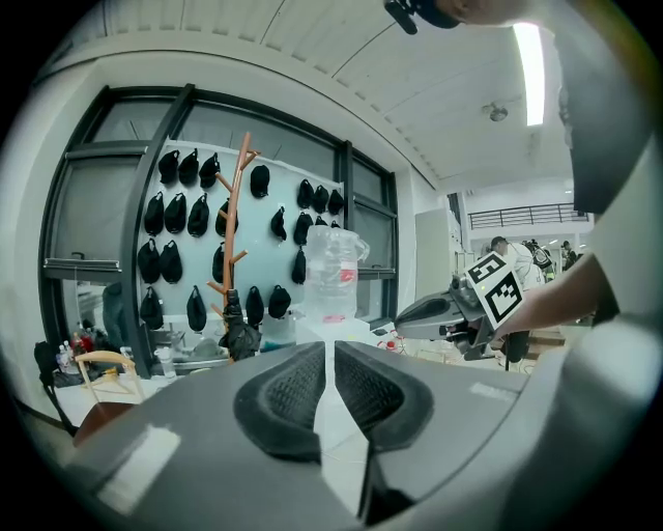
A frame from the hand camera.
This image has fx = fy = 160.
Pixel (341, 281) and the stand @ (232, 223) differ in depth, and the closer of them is the stand @ (232, 223).
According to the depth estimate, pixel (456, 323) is 0.18 metres from the camera.
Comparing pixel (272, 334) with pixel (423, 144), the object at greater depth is pixel (423, 144).
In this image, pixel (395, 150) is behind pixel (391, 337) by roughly 0.40 metres.
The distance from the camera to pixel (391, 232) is 2.05 metres.
